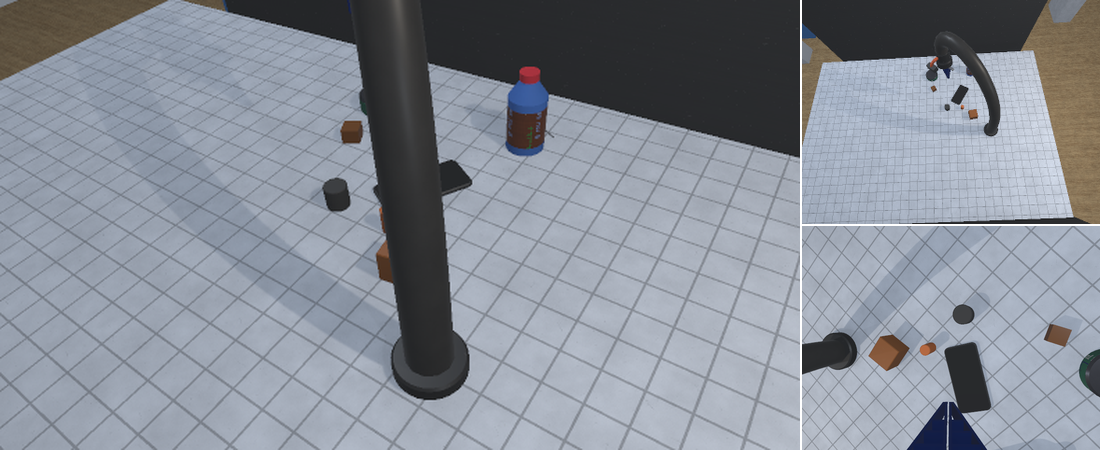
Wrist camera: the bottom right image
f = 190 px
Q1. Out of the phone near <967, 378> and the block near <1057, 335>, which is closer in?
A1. the block

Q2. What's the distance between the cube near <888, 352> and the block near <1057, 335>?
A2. 320 mm

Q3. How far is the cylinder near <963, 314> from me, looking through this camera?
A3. 365 mm

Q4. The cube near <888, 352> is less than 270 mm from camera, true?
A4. no

